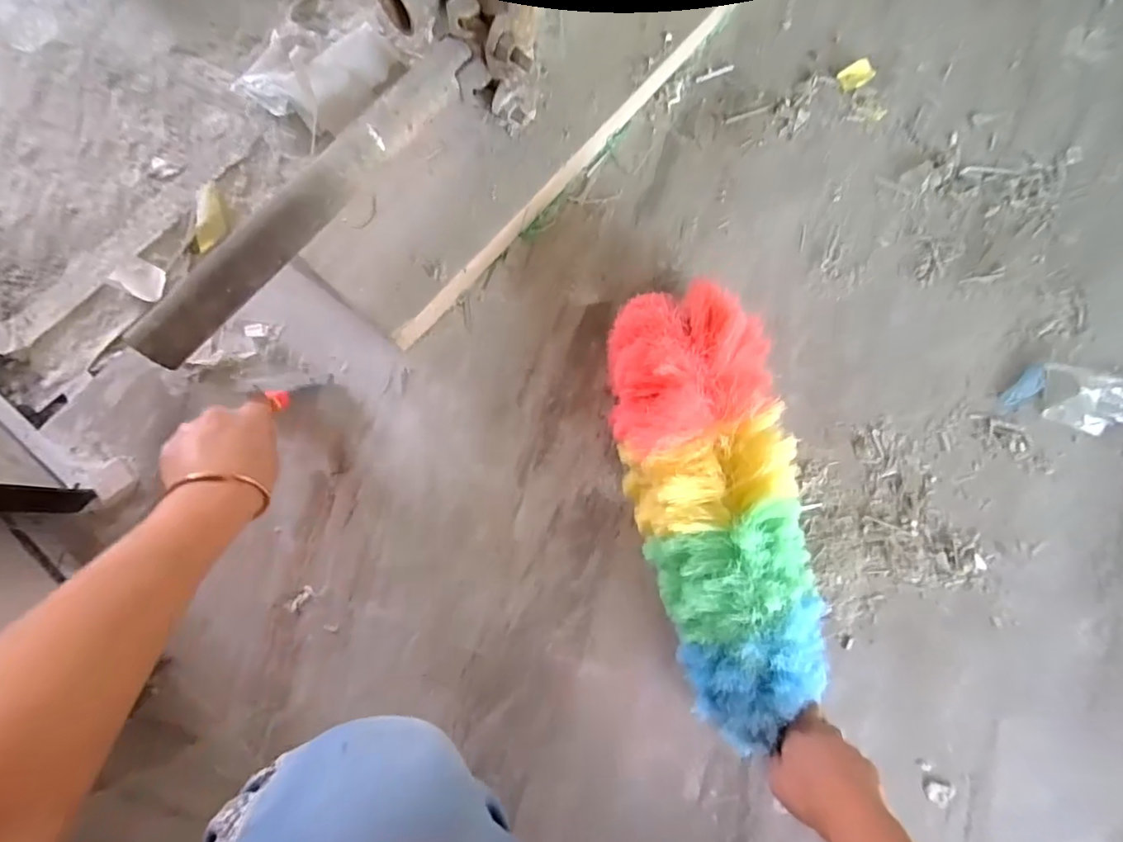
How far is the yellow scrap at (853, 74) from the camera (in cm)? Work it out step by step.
Edges: (839, 86), (872, 65)
Actual size ≈ 4.9 cm
Apparent size = √((872 − 839)² + (86 − 65)²) = 39 px
Focal length ≈ 530 px
Distance = focal length × actual size ÷ apparent size = 530 × 4.9 ÷ 39 = 66.6 cm
